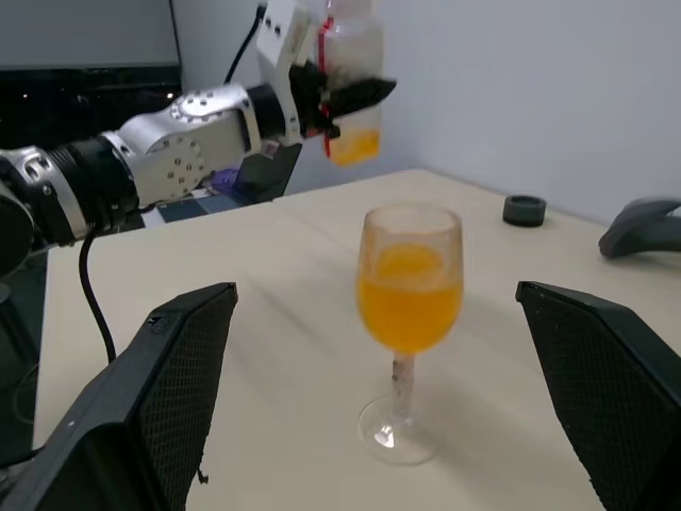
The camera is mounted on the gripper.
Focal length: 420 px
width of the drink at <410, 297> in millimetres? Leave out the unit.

58

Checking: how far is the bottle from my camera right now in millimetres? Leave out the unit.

347

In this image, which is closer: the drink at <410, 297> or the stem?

drink

